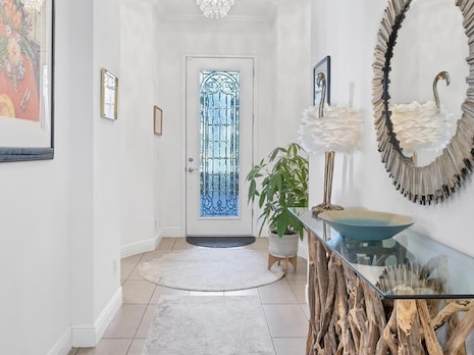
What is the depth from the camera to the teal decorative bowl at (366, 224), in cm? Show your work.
Opposite edges: (317, 214), (407, 228)
Real size parallel to the image plane ≈ 33.5 cm
Size in pixels = √((407 - 317)² + (228 - 214)²) = 91 px
Focal length ≈ 390 px
Distance from the camera = focal length · real size / size in pixels = 390 · 33.5 / 91 = 143.6 cm
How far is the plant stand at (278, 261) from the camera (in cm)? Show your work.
Opposite edges: (267, 262), (297, 264)
Real size parallel to the image plane ≈ 28.7 cm
Size in pixels = √((297 - 267)² + (264 - 262)²) = 30 px
Distance from the camera = focal length · real size / size in pixels = 390 · 28.7 / 30 = 373.1 cm
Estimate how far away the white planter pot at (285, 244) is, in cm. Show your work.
Opposite edges: (268, 244), (298, 244)
Real size parallel to the image plane ≈ 28.5 cm
Size in pixels = 298 - 268 = 30 px
Distance from the camera = focal length · real size / size in pixels = 390 · 28.5 / 30 = 370.5 cm
